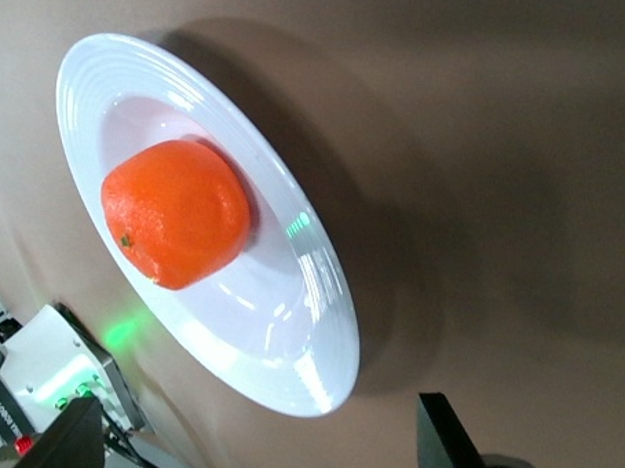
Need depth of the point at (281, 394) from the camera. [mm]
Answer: 289
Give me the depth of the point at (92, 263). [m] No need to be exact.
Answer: 0.54
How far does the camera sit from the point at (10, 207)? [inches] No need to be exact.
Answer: 26
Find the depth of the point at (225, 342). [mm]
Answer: 323
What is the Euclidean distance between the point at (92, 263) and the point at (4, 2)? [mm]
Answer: 266
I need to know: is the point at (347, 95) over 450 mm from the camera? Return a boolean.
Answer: false
